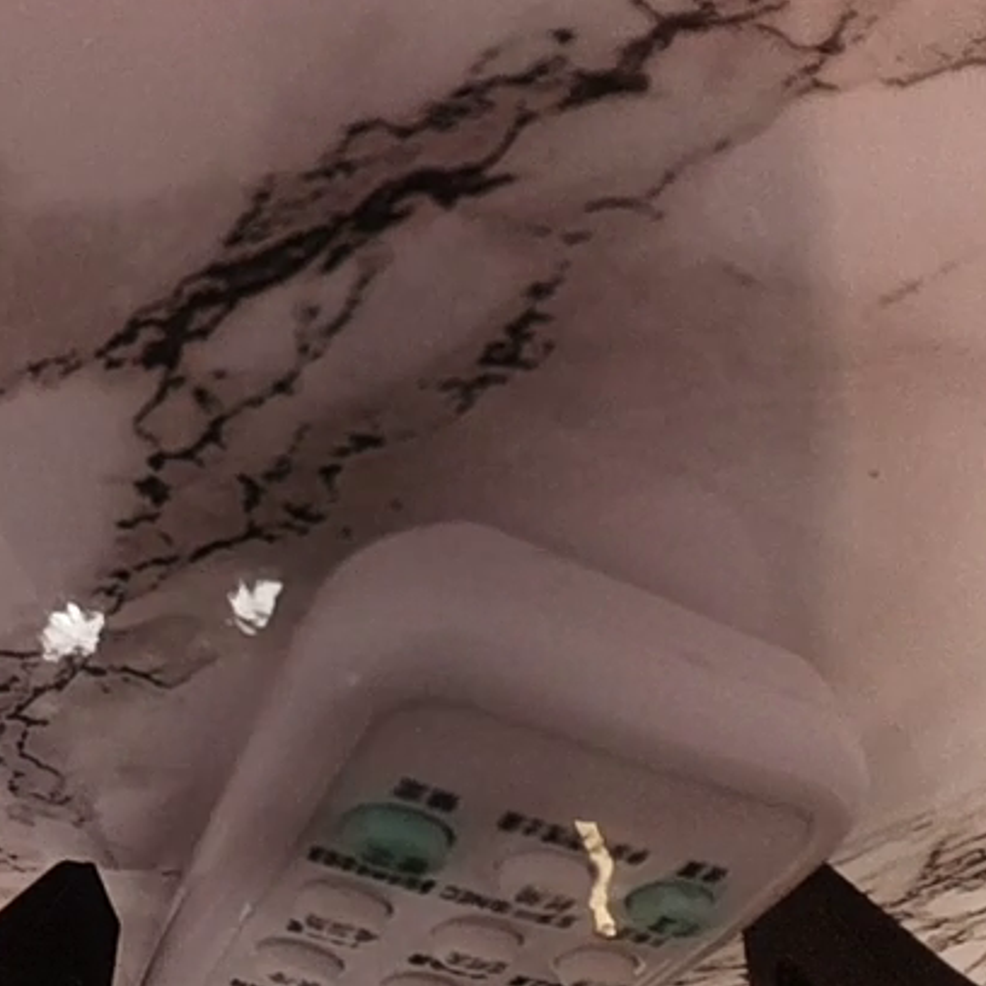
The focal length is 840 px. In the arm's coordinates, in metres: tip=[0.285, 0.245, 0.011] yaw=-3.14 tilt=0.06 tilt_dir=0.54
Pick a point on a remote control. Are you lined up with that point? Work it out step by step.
Remote control: at (520, 784)
Going straight down, the gripper lands at: (431, 903)
Gap right in the picture ≈ 0.007 m
Gap up in the picture ≈ 0.046 m
Picture right, in the arm's axes = (cos(yaw), sin(yaw)) = (cos(-3.14), sin(-3.14)) = (-1.000, -0.002)
Picture up, in the arm's axes = (-sin(yaw), cos(yaw)) = (0.002, -1.000)
Move = gap right × picture right + gap up × picture up = 0.007 × (-1.000, -0.002) + 0.046 × (0.002, -1.000) = (-0.007, -0.046) m
New position = tip + move = (0.285, 0.245) + (-0.007, -0.046) = (0.278, 0.199) m
Distance to move = √((-0.007)² + (-0.046)²) = 0.047 m
Lined up (within 0.02 m)? 0.047 ≥ 0.02, so no
